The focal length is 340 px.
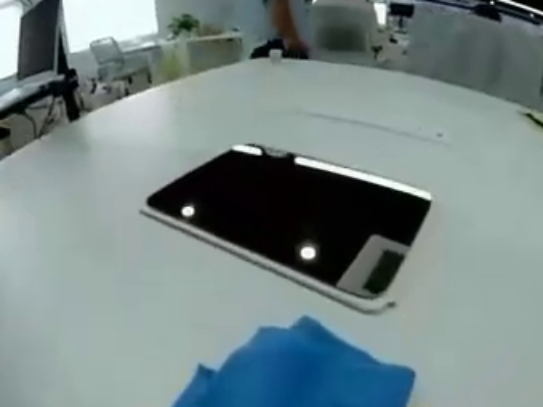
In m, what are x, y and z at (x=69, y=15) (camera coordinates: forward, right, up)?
(3.517, -2.660, 2.750)

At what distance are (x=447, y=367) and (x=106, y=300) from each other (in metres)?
0.223

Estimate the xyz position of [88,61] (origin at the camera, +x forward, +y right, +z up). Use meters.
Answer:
(3.954, -2.475, 2.106)

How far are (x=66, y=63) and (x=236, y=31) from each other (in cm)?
368.0

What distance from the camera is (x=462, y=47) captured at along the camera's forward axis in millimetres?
872

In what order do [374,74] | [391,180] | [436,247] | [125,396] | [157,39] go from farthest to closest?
[157,39]
[374,74]
[391,180]
[436,247]
[125,396]

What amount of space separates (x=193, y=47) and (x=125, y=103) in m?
3.242

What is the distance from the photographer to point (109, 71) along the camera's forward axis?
3517mm

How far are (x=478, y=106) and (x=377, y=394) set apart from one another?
0.763m

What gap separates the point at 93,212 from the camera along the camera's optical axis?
0.310 m

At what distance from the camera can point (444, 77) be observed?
93.6cm

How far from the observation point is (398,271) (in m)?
0.214

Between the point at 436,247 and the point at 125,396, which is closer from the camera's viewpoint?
the point at 125,396

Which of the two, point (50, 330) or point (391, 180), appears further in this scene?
point (391, 180)

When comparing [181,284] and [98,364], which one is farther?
[181,284]

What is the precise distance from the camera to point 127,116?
62.3 centimetres

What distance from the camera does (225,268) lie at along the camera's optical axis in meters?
0.231

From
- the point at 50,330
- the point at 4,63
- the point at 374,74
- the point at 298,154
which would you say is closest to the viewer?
the point at 50,330

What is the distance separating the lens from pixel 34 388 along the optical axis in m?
0.143

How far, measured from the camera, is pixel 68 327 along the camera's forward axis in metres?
0.186

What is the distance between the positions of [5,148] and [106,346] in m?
3.545

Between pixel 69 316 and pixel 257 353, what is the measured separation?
14.0 centimetres

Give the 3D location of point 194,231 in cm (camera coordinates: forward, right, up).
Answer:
(26.4, -6.1, -2.1)
